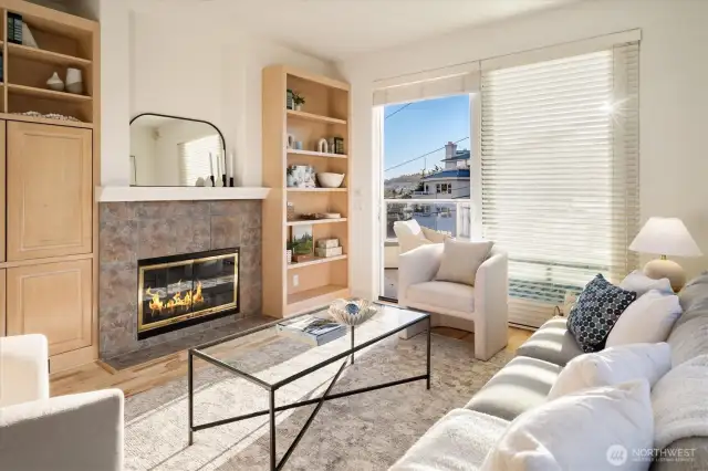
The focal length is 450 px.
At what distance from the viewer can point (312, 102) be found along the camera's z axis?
199 inches

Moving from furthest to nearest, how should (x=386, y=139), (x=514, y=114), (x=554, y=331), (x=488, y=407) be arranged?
1. (x=386, y=139)
2. (x=514, y=114)
3. (x=554, y=331)
4. (x=488, y=407)

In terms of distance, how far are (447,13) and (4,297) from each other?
387cm

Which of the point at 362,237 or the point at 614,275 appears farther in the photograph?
the point at 362,237

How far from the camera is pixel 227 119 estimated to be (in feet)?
13.9

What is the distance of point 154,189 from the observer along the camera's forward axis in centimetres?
348

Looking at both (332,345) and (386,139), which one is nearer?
(332,345)

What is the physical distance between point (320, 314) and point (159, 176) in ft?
6.27

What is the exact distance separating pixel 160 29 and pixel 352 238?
2.77 m

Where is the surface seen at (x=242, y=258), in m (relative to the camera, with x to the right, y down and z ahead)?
(-1.07, 0.22, 4.30)

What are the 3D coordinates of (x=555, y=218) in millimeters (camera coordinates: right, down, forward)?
(1745, -148, 3865)

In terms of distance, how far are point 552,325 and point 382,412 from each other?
3.55 feet

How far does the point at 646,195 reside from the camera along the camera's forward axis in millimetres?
3410

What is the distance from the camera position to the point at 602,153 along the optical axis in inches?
142

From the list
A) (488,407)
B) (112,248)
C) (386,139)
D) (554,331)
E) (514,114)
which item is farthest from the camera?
(386,139)

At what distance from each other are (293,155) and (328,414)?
305cm

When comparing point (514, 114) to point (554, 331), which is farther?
point (514, 114)

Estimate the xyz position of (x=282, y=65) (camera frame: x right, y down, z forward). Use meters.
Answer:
(-0.68, -1.62, 4.27)

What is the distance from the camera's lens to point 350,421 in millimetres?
2387

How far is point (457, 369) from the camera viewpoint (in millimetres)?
3096

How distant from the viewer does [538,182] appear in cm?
393

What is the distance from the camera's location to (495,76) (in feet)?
13.4

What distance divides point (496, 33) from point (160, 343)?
155 inches
